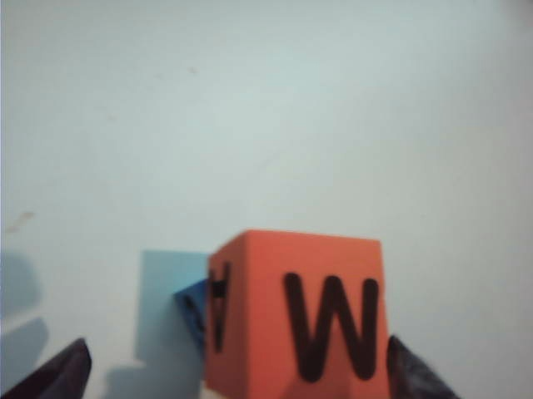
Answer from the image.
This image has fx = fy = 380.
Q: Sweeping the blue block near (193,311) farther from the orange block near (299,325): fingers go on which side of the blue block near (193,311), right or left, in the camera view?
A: right
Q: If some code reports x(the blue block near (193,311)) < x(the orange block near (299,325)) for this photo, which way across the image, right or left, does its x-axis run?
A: right
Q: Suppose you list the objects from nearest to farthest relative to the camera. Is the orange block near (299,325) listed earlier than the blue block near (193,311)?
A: yes
